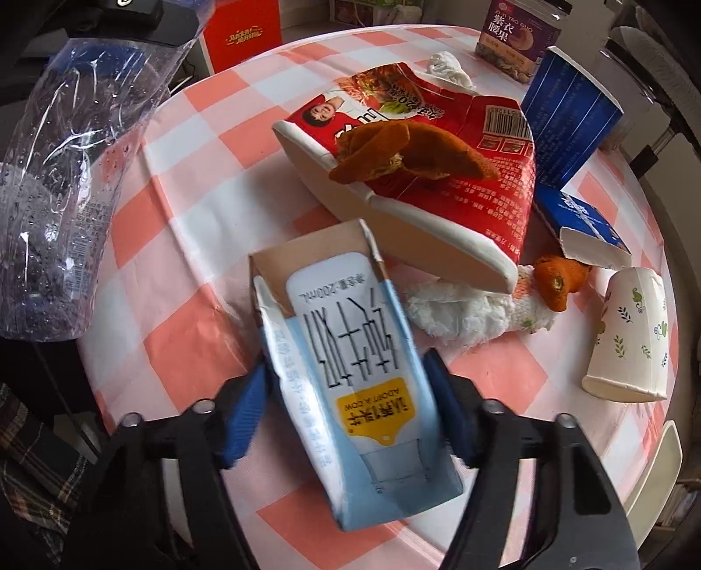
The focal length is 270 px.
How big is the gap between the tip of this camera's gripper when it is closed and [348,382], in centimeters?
3.7

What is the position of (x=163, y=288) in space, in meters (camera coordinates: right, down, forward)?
(-0.110, 0.001, 0.131)

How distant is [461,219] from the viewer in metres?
0.09

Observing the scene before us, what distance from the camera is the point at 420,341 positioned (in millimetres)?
127

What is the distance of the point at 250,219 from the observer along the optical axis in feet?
0.48

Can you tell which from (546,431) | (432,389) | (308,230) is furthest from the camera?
(308,230)

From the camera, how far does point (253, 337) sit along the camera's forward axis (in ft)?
0.41

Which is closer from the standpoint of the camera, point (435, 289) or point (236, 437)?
point (236, 437)

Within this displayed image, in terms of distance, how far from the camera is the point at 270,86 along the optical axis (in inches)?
7.64

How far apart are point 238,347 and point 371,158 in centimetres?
10.5

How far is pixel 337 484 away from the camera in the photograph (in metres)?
0.08

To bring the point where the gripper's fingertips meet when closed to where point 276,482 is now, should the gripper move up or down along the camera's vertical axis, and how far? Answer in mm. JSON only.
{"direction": "down", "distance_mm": 59}

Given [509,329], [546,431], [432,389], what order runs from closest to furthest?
[546,431], [432,389], [509,329]

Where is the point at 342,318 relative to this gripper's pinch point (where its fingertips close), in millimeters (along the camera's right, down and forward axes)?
(-4, -25, -31)

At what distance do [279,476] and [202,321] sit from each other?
0.09 metres

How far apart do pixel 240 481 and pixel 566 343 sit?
0.672ft

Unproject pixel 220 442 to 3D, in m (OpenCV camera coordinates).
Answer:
(-0.038, 0.046, 0.063)

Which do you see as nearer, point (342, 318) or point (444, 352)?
point (342, 318)

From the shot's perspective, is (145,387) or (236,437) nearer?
(236,437)

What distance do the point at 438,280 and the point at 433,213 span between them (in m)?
0.03

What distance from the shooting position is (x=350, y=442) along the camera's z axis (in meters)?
0.09

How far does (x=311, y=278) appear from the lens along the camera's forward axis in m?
0.10

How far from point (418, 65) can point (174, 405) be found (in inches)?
14.43

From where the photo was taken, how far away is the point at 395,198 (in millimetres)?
109

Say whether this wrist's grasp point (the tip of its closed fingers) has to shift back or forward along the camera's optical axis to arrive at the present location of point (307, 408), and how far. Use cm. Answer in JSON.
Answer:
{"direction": "back", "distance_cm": 4.0}

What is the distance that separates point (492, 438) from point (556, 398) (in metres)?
0.11

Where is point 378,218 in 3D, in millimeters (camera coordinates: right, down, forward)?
(12, -30, 115)
